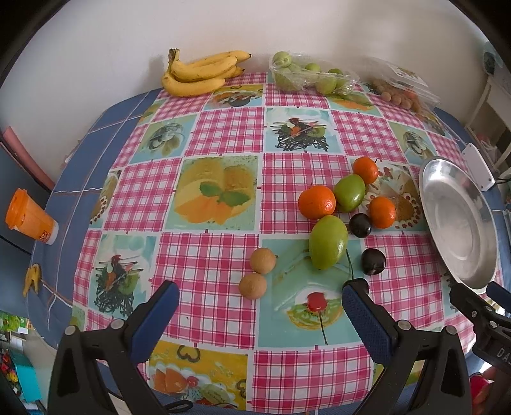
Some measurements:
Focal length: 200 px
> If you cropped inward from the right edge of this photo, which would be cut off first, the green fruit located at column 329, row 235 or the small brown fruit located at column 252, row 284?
The green fruit.
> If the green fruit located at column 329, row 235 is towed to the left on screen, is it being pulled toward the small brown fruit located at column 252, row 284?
Yes.
